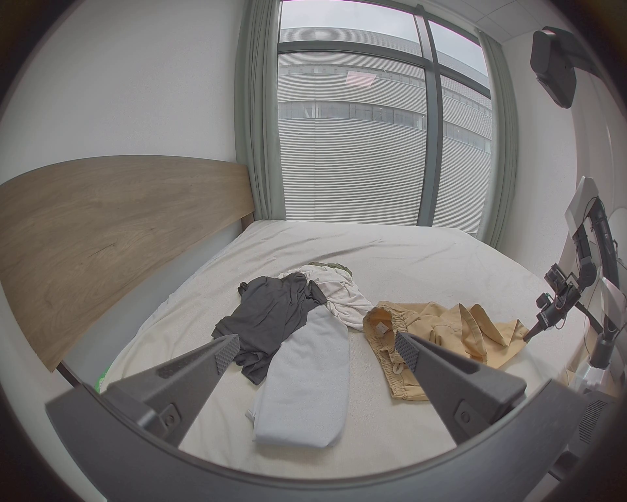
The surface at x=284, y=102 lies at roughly 45.8 inches from the camera.
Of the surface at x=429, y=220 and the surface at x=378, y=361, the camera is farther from the surface at x=429, y=220.
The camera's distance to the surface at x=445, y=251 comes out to 33.4 inches.
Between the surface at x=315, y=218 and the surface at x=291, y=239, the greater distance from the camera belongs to the surface at x=315, y=218.
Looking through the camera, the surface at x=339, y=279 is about 21.0 inches away.
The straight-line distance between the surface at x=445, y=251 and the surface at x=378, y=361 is 34.0 inches.
